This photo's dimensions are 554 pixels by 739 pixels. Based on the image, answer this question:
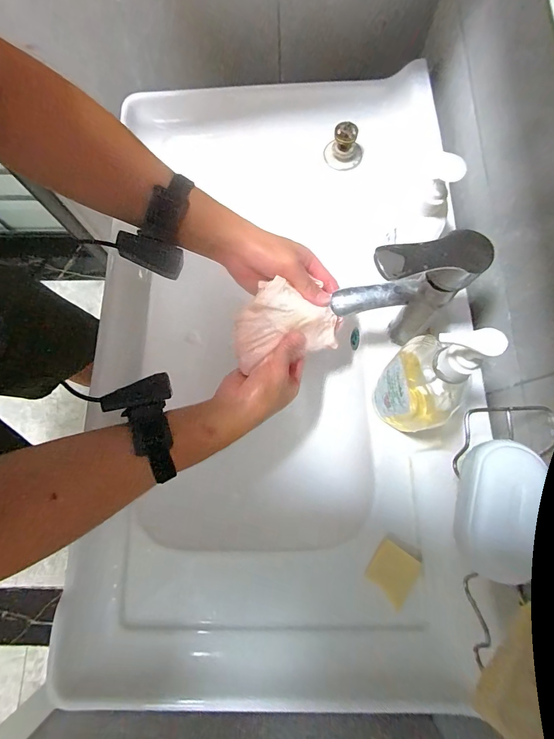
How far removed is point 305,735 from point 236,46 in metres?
1.076

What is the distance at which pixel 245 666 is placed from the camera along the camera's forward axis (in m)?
0.363

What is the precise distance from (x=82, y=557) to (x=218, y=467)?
0.642ft

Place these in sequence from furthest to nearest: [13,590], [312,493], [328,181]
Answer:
[13,590] > [328,181] > [312,493]

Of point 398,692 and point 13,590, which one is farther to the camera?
point 13,590

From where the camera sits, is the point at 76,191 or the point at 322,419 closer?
the point at 76,191

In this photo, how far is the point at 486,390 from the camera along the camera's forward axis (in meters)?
0.381

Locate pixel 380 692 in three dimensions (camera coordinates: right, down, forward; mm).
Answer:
(102, 317, 346)

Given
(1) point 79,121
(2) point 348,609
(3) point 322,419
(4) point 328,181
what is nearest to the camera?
(1) point 79,121

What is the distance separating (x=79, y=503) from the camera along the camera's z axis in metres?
0.310

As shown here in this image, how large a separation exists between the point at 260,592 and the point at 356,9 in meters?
0.808

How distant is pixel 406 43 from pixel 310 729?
1.058m

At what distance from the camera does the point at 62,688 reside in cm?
35.3

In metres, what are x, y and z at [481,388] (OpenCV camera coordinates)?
(0.223, 0.021, 0.381)

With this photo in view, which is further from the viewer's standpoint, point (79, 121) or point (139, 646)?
point (139, 646)

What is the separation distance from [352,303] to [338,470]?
0.764 ft

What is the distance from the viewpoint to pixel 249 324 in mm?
427

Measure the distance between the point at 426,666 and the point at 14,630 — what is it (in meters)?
1.282

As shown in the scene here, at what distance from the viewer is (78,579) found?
0.403m

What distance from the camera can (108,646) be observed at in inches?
14.88

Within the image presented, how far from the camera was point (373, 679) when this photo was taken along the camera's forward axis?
35.3cm

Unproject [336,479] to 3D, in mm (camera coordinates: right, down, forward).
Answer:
(79, 146, 466)

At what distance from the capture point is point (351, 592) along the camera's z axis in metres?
0.391
